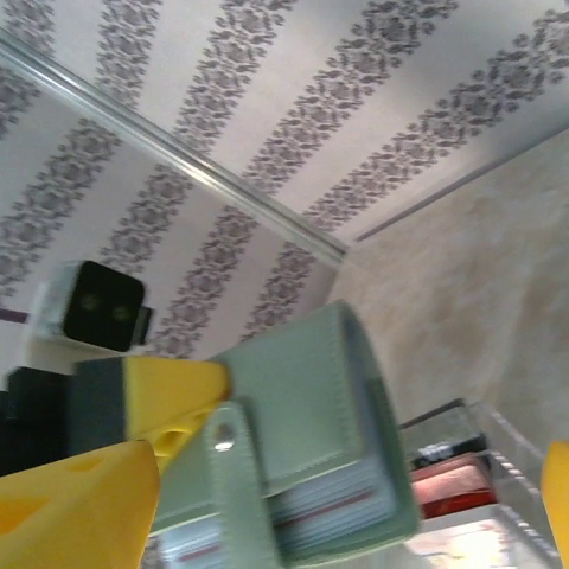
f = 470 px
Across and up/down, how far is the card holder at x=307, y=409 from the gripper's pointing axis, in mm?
The sideways and vertical offset from the gripper's axis to the card holder at x=307, y=409 is 14 millimetres left and 32 millimetres down.

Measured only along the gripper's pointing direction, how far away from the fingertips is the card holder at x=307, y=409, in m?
To be level with the card holder at x=307, y=409, the gripper must still advance 0.055 metres.

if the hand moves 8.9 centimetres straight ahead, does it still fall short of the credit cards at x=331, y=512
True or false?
false

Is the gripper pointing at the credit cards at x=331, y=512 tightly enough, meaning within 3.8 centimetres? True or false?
false

